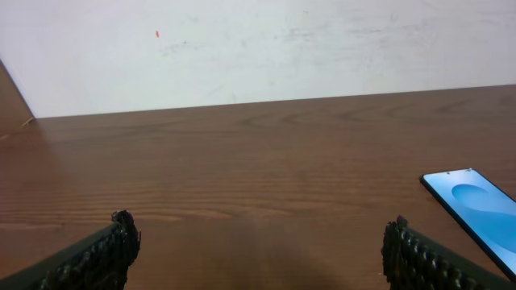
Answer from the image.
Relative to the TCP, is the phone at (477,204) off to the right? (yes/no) Yes.
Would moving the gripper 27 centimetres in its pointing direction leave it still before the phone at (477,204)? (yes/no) No.
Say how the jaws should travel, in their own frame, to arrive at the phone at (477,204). 25.5 centimetres to the right, 12.3 centimetres down and 17.1 centimetres forward.
